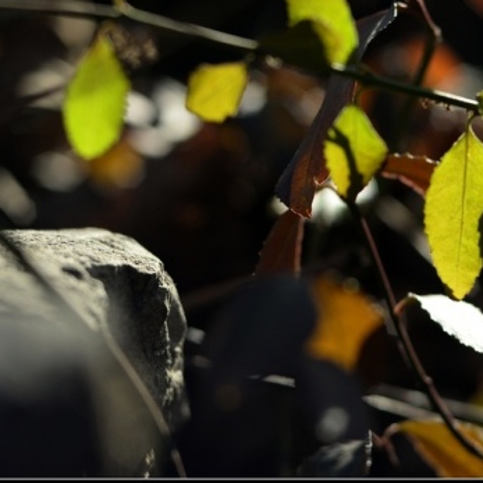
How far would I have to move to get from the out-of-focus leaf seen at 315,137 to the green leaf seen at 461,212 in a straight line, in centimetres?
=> The distance is about 3.3 cm.
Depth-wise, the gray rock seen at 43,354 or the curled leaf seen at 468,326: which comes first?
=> It's the gray rock.
